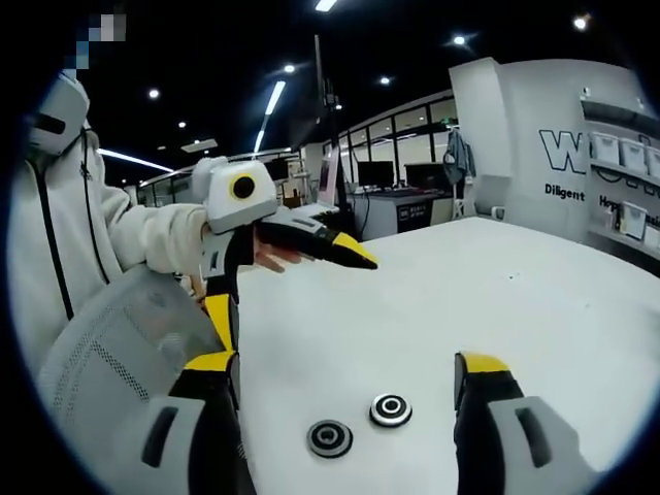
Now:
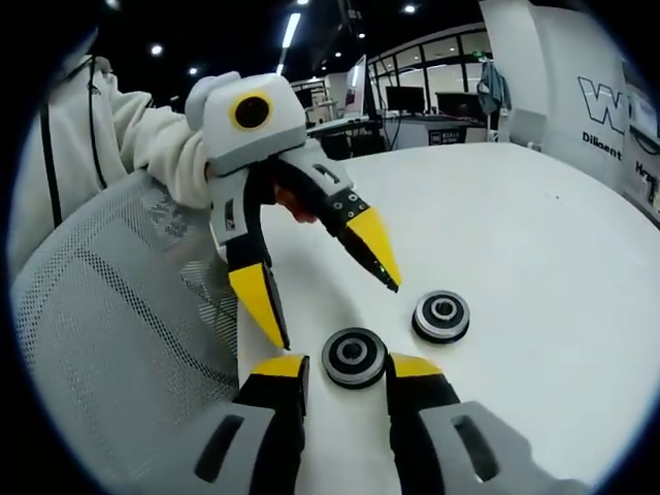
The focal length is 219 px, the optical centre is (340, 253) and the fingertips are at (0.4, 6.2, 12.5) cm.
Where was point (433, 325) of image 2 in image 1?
[383, 416]
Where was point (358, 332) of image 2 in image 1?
[331, 423]
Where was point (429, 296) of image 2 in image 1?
[381, 397]
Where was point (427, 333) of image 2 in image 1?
[379, 422]
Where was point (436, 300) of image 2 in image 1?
[386, 400]
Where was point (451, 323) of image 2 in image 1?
[396, 414]
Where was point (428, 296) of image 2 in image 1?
[380, 397]
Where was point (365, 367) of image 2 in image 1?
[337, 445]
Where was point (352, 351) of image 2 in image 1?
[327, 435]
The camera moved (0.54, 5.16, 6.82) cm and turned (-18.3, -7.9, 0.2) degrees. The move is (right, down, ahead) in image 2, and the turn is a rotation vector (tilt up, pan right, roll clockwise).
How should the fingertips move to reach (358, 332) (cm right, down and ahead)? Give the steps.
In image 1: (331, 423)
Lens distortion: too large to triangulate
Estimated depth ~ 14.2 cm
Right of the camera ~ 1.2 cm
Down from the camera ~ 5.4 cm
From the fingertips = (right, down, depth) - fingertips = (1.2, 5.4, 14.2) - (0.4, 6.2, 12.5) = (0.8, -0.8, 1.7) cm
If I closed now, would that point be between the fingertips? no
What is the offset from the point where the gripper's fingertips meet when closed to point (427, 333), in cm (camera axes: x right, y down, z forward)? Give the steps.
In image 1: (379, 422)
Lens distortion: noticeable, but triangulation still works here
Corrected for the turn = (379, 422) rotated by (18.3, 7.9, -0.2) degrees = (403, 333)
Parallax in x = 403 - 427 = -24 px
Pixels from centre = 403 - 340 = 63 px
Depth = (focal length * move right - pixels from centre * move ahead) / parallax = (219 * 0.54 - 63 * 6.82) / (-24) = (118.26 - 429.66) / (-24) = -311.4 / (-24) = 13.0 cm
Right of the camera ~ 5.7 cm
Down from the camera ~ 5.3 cm
From the fingertips = (right, down, depth) - fingertips = (5.7, 5.3, 13.0) - (0.4, 6.2, 12.5) = (5.3, -0.9, 0.5) cm
If I closed now, would that point be between the fingertips? no
